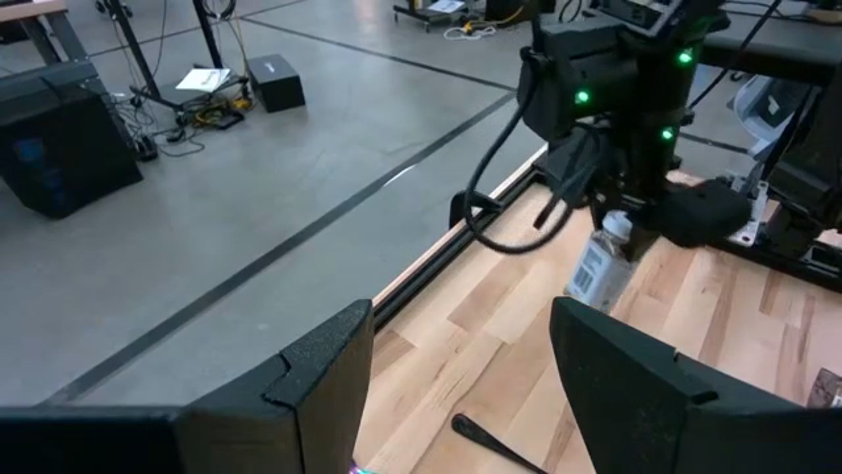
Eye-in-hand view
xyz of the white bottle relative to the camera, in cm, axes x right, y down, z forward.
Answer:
[17.3, 3.0, 41.2]
